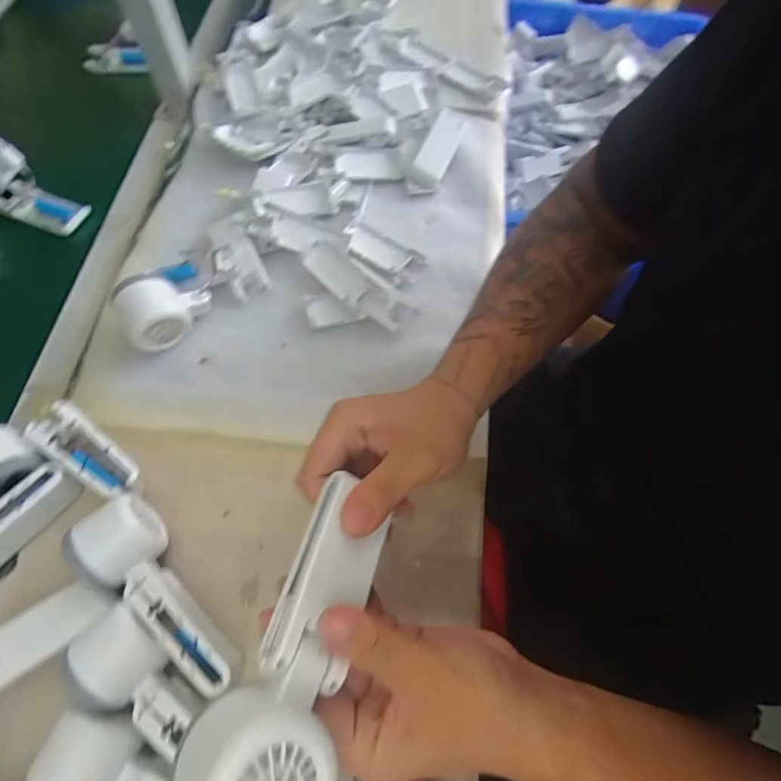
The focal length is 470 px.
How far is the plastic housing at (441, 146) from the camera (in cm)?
59.0
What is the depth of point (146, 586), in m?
0.338
